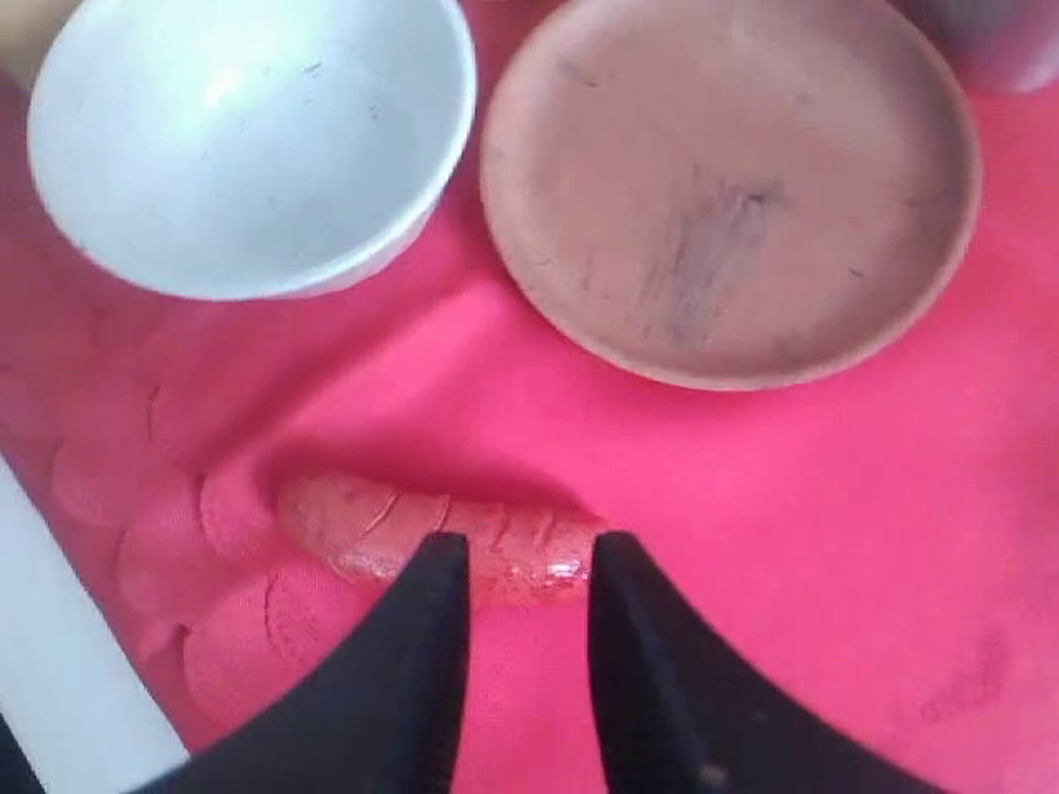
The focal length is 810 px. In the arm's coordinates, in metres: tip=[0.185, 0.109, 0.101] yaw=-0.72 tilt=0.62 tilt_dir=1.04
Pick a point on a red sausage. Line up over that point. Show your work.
Red sausage: pixel (361, 525)
Spot straight below the gripper: (571, 585)
Gap right in the picture ≈ -0.057 m
Gap up in the picture ≈ 0.015 m
Picture right, in the arm's axes = (cos(yaw), sin(yaw)) = (cos(-0.72), sin(-0.72)) = (0.752, -0.659)
Picture up, in the arm's axes = (-sin(yaw), cos(yaw)) = (0.659, 0.752)
Move = gap right * picture right + gap up * picture up = -0.057 * (0.752, -0.659) + 0.015 * (0.659, 0.752) = (-0.033, 0.049) m
Target = tip + move = (0.185, 0.109) + (-0.033, 0.049) = (0.152, 0.158) m
Distance to move = sqrt((-0.033)^2 + 0.049^2) = 0.059 m
Lined up before the move (within 0.02 m)? 0.059 >= 0.02, so no
